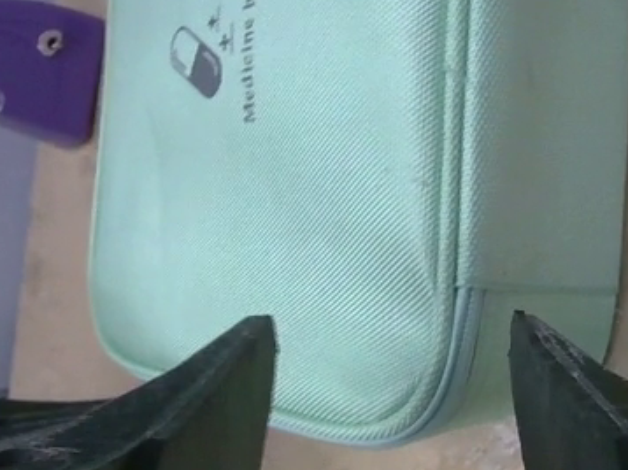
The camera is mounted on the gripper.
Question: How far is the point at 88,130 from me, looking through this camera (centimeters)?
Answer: I'd say 59 centimeters.

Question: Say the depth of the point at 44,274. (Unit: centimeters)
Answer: The depth is 66 centimeters.

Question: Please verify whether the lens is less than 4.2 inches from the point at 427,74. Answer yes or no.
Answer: no

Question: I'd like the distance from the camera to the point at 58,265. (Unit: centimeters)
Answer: It's roughly 63 centimeters from the lens.

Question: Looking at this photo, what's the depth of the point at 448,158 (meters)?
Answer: It's roughly 0.18 meters from the lens.

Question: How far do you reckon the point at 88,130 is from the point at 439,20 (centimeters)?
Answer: ~47 centimeters

